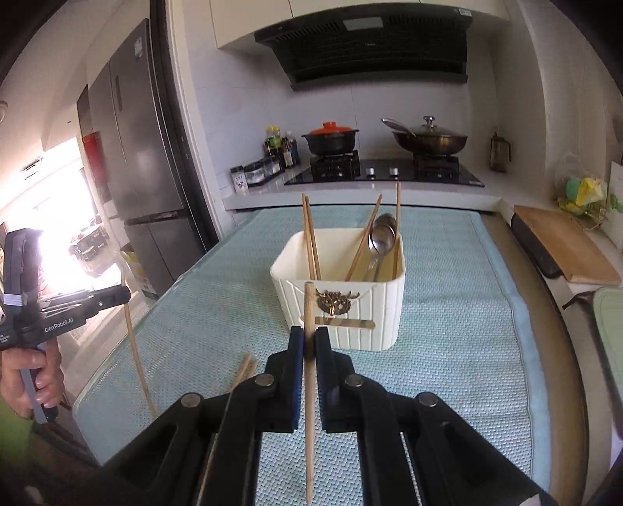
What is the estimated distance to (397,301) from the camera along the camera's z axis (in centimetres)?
25.7

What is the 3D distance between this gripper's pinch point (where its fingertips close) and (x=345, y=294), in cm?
13.6

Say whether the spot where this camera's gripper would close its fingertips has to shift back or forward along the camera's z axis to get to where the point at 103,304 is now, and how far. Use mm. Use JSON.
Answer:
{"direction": "forward", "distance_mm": 45}

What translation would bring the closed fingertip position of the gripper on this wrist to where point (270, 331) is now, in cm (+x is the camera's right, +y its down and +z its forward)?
(-6.2, 6.5, 24.7)

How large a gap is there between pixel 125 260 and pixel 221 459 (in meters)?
2.22

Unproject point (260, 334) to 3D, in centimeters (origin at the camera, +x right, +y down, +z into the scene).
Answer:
(-7.7, 10.6, 37.4)

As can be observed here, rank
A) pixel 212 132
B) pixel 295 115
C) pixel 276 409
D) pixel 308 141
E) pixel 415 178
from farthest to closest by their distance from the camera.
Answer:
pixel 295 115, pixel 308 141, pixel 212 132, pixel 415 178, pixel 276 409

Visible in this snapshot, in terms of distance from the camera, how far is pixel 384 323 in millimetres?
272

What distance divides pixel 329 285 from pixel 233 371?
198mm

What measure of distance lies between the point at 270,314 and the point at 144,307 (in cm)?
215.1

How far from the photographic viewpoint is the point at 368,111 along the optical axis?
3.278 ft

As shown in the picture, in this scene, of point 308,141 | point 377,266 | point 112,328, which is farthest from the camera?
point 112,328

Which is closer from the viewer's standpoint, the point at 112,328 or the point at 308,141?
the point at 308,141

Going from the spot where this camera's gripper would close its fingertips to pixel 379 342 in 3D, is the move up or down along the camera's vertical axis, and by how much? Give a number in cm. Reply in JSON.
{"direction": "down", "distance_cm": 6.0}

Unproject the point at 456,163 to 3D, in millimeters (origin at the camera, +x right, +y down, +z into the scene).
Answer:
(570, -407, 722)

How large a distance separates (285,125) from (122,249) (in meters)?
1.65

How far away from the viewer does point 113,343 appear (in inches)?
65.66

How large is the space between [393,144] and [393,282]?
1.11 m

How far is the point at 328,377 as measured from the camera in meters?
0.08

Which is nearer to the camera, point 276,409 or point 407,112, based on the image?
point 276,409

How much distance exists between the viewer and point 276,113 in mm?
1147

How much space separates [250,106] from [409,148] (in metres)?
0.80

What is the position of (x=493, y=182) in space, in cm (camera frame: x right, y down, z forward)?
(69.1, -32.4, 65.2)

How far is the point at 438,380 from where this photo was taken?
0.818 ft

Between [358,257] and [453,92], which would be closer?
[358,257]

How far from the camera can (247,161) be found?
103.6 cm

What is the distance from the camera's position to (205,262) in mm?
615
